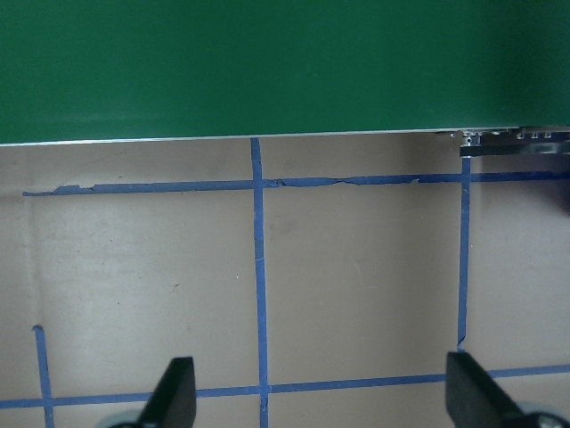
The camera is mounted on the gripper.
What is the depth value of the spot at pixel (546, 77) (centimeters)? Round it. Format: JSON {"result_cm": 39}
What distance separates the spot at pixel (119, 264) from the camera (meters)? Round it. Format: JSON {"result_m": 0.46}
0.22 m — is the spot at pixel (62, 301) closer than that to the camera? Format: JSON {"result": false}
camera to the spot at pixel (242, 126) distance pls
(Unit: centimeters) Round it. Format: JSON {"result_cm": 38}
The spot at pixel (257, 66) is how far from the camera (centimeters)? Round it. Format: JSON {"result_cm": 37}
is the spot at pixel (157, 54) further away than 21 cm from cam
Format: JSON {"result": true}
